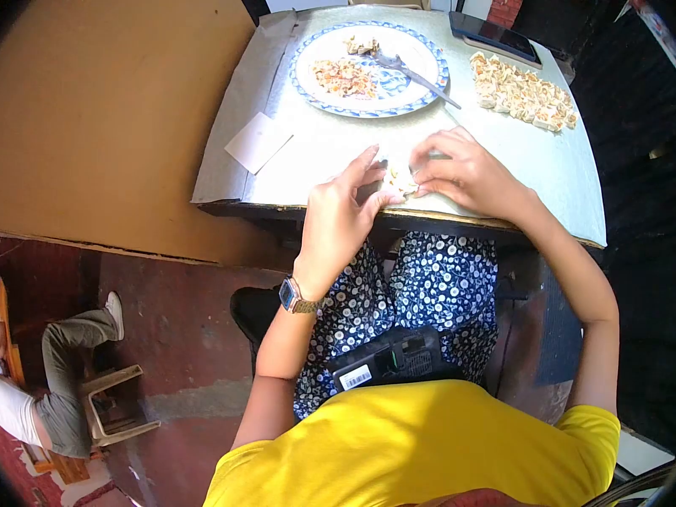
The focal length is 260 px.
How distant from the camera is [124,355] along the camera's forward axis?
0.846 metres

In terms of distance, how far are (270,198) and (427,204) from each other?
7.20 inches

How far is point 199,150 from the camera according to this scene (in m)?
0.312

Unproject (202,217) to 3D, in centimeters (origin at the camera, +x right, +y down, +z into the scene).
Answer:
(-21.2, -5.7, 36.7)

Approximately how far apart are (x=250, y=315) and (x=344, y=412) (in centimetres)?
24.1

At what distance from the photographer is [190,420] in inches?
31.21

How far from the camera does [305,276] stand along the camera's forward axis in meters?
0.254

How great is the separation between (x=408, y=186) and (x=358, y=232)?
0.084 m

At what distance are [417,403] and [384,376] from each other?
0.163 metres

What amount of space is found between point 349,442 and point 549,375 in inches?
36.30

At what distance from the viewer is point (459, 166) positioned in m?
0.213

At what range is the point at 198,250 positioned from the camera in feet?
1.280

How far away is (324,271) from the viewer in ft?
0.797

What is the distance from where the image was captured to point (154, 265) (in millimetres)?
886

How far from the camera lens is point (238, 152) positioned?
31.3 cm

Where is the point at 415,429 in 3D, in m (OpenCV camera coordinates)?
(0.075, 0.167, 0.199)

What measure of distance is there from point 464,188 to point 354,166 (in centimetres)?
10.8

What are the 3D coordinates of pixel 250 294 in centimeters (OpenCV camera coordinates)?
(-14.2, 6.6, 40.4)
